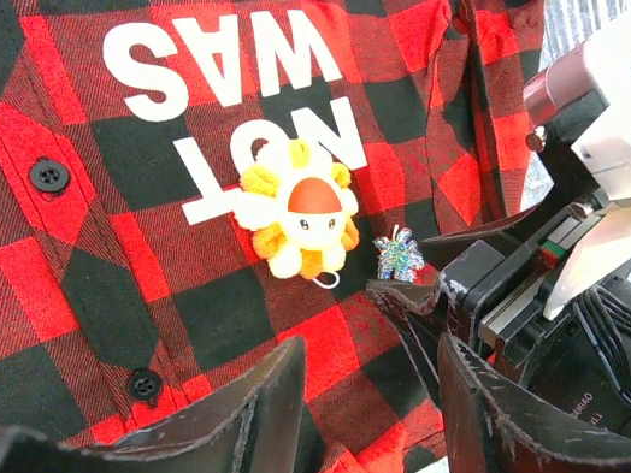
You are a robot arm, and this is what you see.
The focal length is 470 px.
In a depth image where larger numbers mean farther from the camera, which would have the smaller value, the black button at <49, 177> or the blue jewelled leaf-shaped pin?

The black button.

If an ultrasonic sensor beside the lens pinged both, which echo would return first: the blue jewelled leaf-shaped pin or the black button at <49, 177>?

The black button.

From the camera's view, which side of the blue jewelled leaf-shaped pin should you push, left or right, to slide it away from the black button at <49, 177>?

Left.

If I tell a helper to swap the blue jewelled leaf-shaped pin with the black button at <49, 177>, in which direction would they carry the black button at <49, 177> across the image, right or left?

Right.

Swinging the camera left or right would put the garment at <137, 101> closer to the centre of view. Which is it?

Left.

